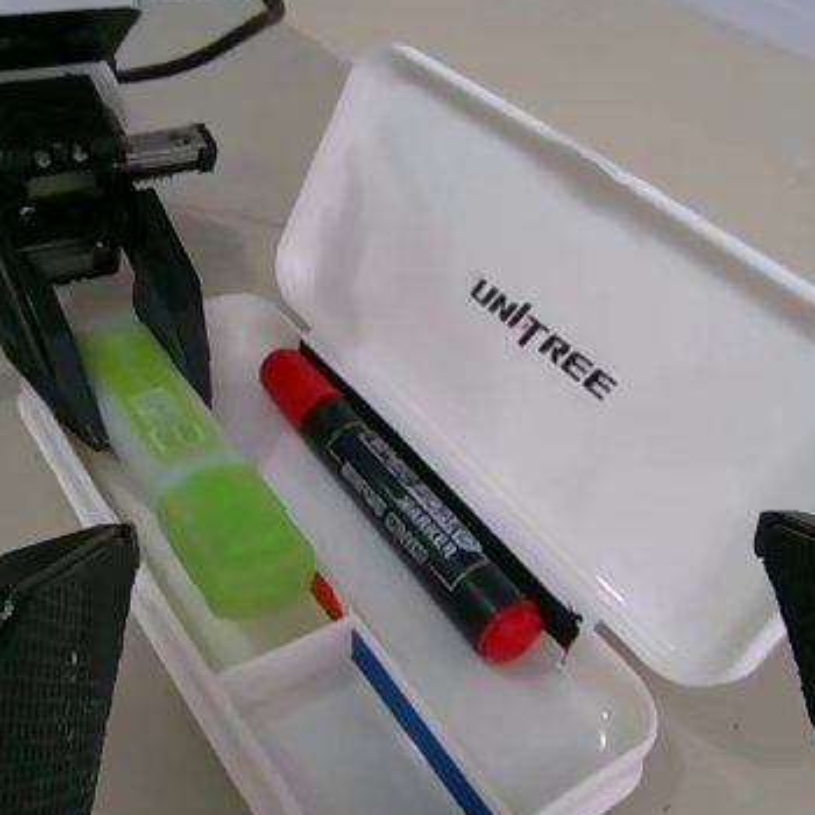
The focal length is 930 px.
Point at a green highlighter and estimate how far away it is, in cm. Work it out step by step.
Pixel: (234, 536)
Edge pixels: (145, 494), (230, 440)
Size in pixels = √((230 - 145)² + (494 - 440)²) = 101 px
Actual size ≈ 2.6 cm
Distance from the camera = focal length × actual size / size in pixels = 930 × 2.6 / 101 = 23.9 cm
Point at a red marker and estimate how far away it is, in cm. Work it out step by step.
Pixel: (420, 525)
Edge pixels: (376, 521), (422, 482)
Size in pixels = √((422 - 376)² + (521 - 482)²) = 60 px
Actual size ≈ 1.6 cm
Distance from the camera = focal length × actual size / size in pixels = 930 × 1.6 / 60 = 24.8 cm
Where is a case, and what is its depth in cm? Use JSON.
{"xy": [620, 380], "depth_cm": 20.6}
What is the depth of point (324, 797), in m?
0.19
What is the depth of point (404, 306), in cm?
25.1
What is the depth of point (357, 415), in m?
0.26
